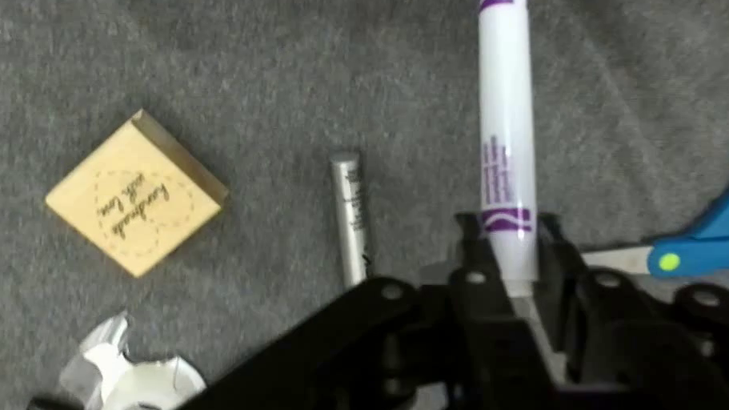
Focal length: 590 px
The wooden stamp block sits 245 millimeters from the camera.
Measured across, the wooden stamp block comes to 56 millimeters.
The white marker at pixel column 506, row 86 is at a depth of 165 millimeters.
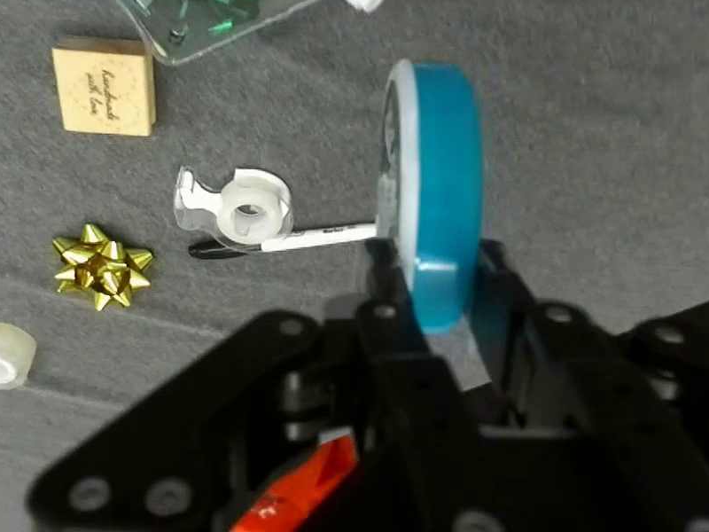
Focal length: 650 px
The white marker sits 464 millimeters from the camera.
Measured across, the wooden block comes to 54 millimeters.
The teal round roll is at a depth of 157 millimeters.
